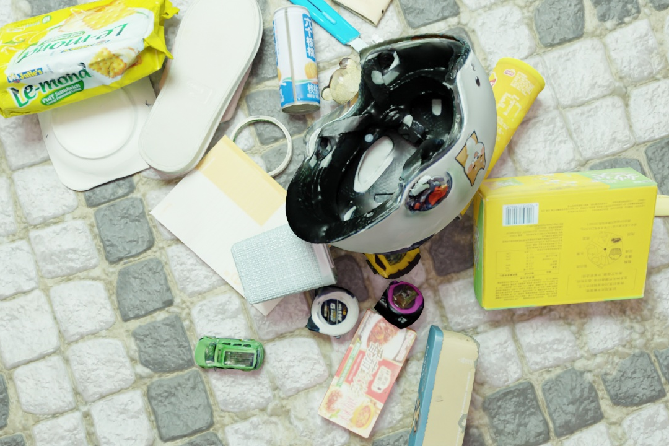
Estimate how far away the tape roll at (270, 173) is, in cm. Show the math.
Opposite edges: (240, 122), (287, 166)
Actual size ≈ 8.8 cm
Size in the image = sqrt((287 - 240)^2 + (166 - 122)^2) = 64 px
Focal length ≈ 570 px
Distance from the camera = focal length * actual size / size in the image = 570 * 8.8 / 64 = 78.4 cm
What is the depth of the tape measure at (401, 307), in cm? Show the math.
Opposite edges: (414, 285), (389, 323)
Actual size ≈ 5.9 cm
Size in the image = sqrt((414 - 389)^2 + (323 - 285)^2) = 45 px
Distance from the camera = focal length * actual size / size in the image = 570 * 5.9 / 45 = 74.7 cm
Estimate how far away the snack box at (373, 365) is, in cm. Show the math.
Opposite edges: (391, 324), (341, 426)
Actual size ≈ 15.0 cm
Size in the image = sqrt((391 - 341)^2 + (426 - 324)^2) = 114 px
Distance from the camera = focal length * actual size / size in the image = 570 * 15.0 / 114 = 75.0 cm
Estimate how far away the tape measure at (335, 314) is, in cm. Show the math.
Opposite edges: (341, 287), (327, 335)
Actual size ≈ 6.7 cm
Size in the image = sqrt((341 - 327)^2 + (335 - 287)^2) = 50 px
Distance from the camera = focal length * actual size / size in the image = 570 * 6.7 / 50 = 76.4 cm
